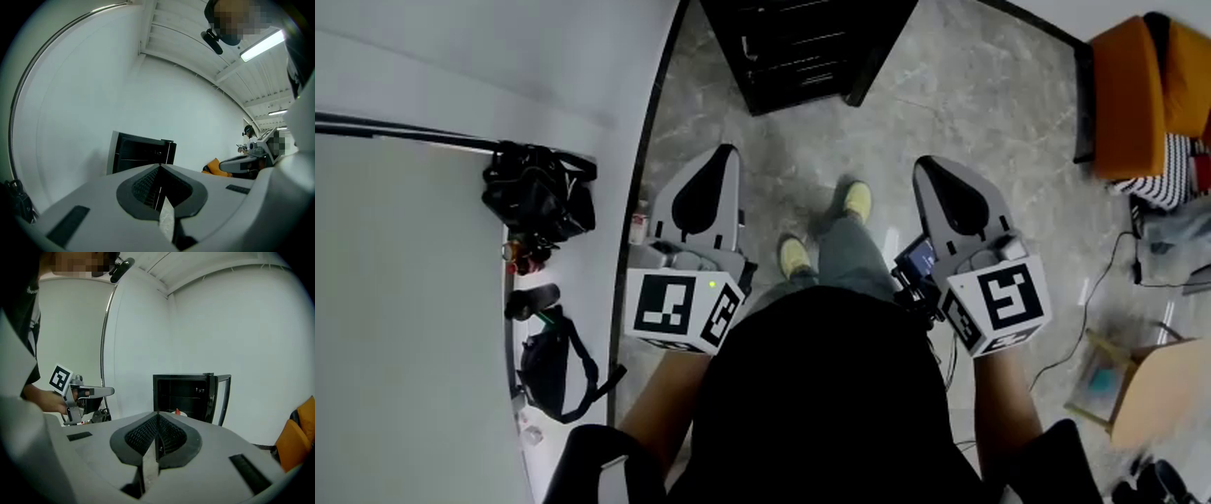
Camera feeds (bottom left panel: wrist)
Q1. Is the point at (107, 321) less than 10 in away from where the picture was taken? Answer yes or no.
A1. No

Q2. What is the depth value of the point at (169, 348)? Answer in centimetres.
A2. 120.7 cm

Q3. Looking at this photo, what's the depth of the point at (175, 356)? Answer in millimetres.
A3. 1214 mm

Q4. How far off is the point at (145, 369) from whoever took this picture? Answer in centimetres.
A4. 91.2 cm

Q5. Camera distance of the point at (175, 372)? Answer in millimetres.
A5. 1243 mm

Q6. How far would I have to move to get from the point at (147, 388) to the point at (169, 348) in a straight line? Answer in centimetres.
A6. 76.4 cm

